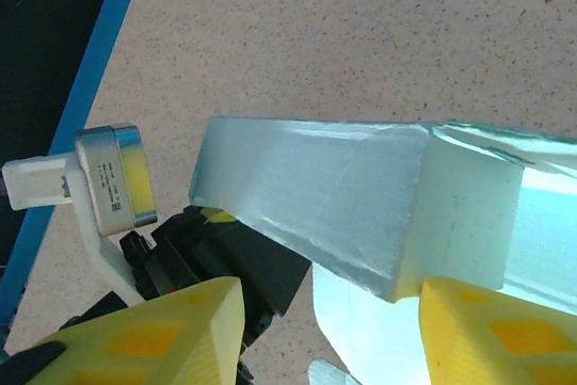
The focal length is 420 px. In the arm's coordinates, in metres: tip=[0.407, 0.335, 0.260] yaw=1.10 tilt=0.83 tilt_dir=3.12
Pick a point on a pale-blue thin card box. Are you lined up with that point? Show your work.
Pale-blue thin card box: at (333, 204)
Spot straight below the gripper: (475, 267)
Error right in the image ≈ -0.002 m
Error up in the image ≈ 0.022 m
Image right, in the arm's axes = (cos(yaw), sin(yaw)) = (cos(1.10), sin(1.10)) = (0.454, 0.891)
Image up, in the arm's axes = (-sin(yaw), cos(yaw)) = (-0.891, 0.454)
Move = error right × image right + error up × image up = -0.002 × (0.454, 0.891) + 0.022 × (-0.891, 0.454) = (-0.021, 0.008) m
Goal = tip + move = (0.407, 0.335) + (-0.021, 0.008) = (0.386, 0.343) m
Length of the move = √((-0.021)² + 0.008²) = 0.022 m
Lined up (within 0.02 m)? 0.022 ≥ 0.02, so no
